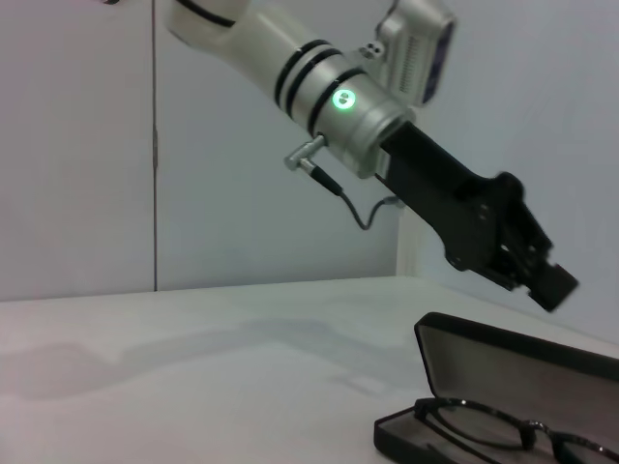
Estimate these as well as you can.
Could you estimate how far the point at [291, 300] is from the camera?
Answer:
72.5 centimeters
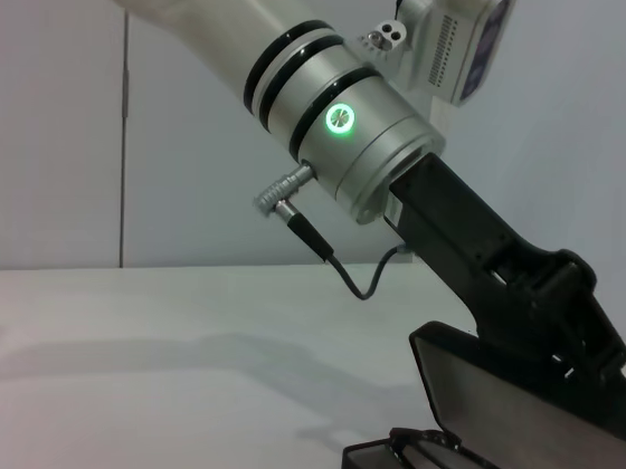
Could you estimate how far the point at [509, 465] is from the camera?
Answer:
31.5 centimeters
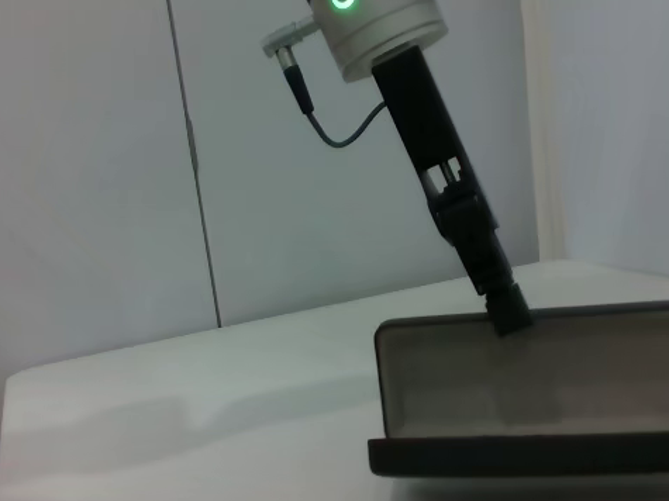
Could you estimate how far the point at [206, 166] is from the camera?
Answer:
78.6 centimeters
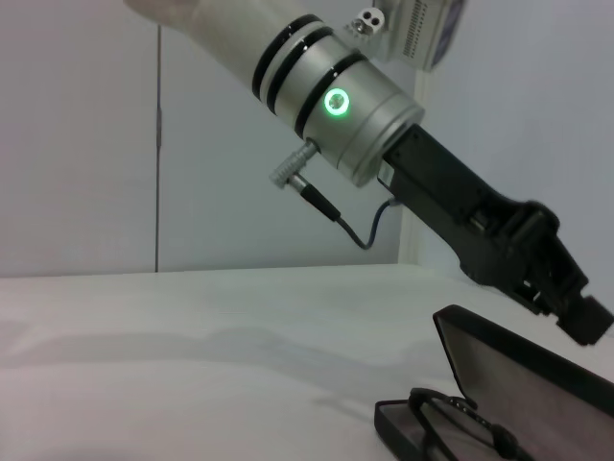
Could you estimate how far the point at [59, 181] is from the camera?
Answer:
65.1 centimeters
